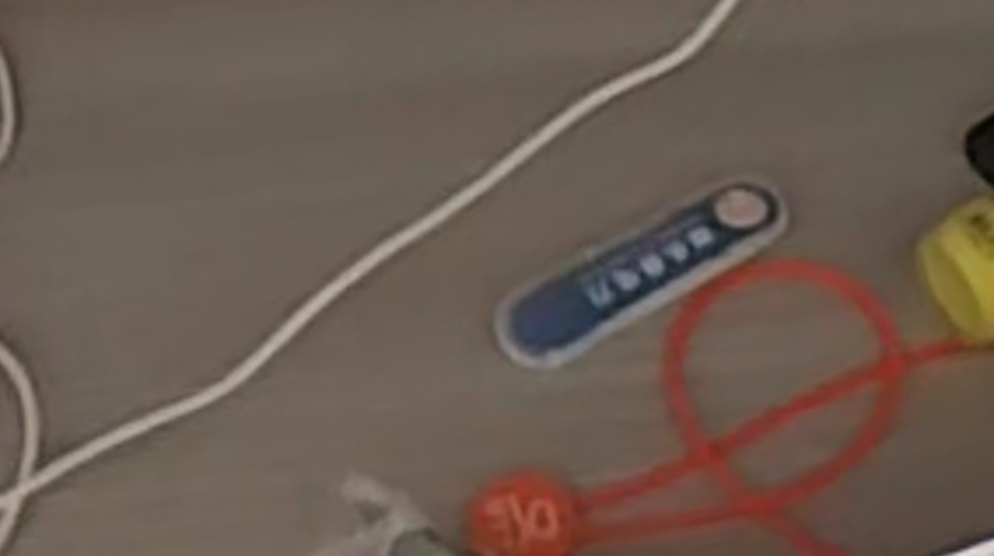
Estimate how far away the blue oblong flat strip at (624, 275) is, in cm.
63.2
